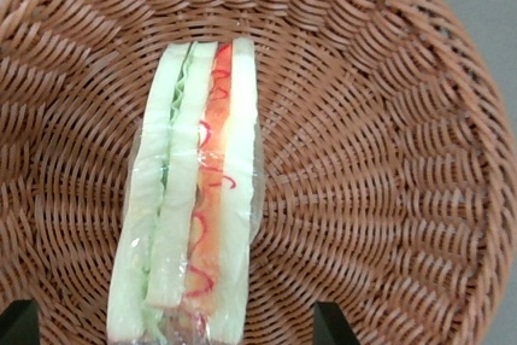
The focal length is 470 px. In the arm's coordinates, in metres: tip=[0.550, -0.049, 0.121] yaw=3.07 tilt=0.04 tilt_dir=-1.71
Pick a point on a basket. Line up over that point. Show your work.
Basket: at (393, 167)
Where the gripper would land: (179, 309)
Error right in the image ≈ 0.117 m
Error up in the image ≈ 0.033 m
Image right, in the arm's axes = (cos(yaw), sin(yaw)) = (cos(3.07), sin(3.07)) = (-0.997, 0.072)
Image up, in the arm's axes = (-sin(yaw), cos(yaw)) = (-0.072, -0.997)
Move = error right × image right + error up × image up = 0.117 × (-0.997, 0.072) + 0.033 × (-0.072, -0.997) = (-0.119, -0.024) m
New position = tip + move = (0.550, -0.049) + (-0.119, -0.024) = (0.431, -0.073) m
Length of the move = √((-0.119)² + (-0.024)²) = 0.121 m
Already lined up (within 0.02 m)? 0.121 ≥ 0.02, so no
